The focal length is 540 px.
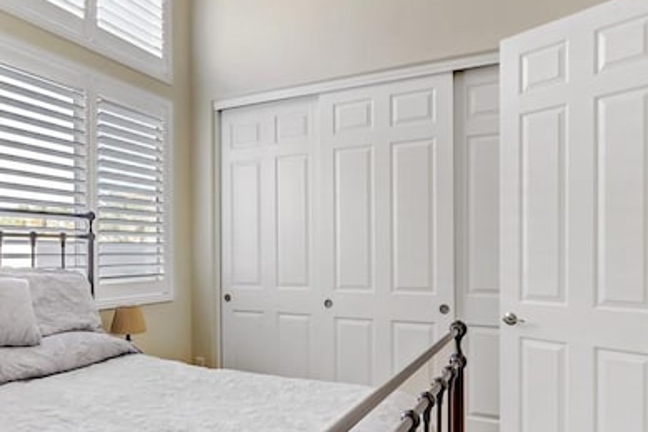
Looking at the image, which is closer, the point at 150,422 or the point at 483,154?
the point at 150,422

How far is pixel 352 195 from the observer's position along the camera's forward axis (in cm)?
355

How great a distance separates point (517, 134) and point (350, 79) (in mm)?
1201

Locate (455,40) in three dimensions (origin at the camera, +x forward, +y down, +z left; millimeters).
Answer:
(3311, -1015, -757)

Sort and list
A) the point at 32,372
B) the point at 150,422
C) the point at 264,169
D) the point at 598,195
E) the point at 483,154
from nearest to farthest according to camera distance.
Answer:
the point at 150,422 → the point at 32,372 → the point at 598,195 → the point at 483,154 → the point at 264,169

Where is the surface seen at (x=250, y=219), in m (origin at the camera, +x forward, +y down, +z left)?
(3.90, 0.03, 0.54)

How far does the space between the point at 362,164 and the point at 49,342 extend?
84.7 inches

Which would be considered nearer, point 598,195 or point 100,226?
point 598,195

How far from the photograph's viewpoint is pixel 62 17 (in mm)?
3052

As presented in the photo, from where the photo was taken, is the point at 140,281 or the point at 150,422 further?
the point at 140,281

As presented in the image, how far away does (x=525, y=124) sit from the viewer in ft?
9.19

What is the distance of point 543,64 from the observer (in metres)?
2.75

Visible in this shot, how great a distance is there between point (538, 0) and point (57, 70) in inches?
106

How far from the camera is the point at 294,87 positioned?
12.4ft

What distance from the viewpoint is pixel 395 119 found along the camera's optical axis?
3464mm

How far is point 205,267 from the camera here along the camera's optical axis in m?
4.01

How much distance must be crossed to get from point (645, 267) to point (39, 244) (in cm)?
294

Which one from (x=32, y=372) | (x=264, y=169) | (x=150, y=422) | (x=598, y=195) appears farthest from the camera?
(x=264, y=169)

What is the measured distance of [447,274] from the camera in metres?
3.23

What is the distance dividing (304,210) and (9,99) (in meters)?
1.89

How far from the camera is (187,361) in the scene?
394 centimetres

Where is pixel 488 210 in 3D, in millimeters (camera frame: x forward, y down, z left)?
(3207, -20, -942)

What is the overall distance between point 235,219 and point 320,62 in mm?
1249
